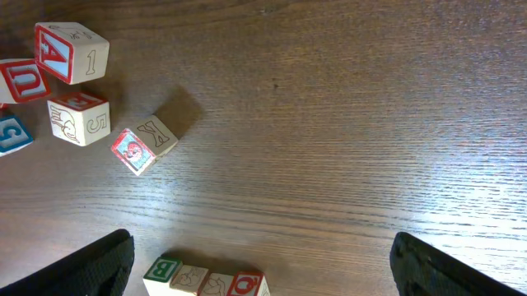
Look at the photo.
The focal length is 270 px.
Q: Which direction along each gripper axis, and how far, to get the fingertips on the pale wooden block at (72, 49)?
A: 4.8 inches to the left / 2.3 inches up / 4.3 inches forward
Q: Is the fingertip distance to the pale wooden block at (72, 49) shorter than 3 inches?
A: no
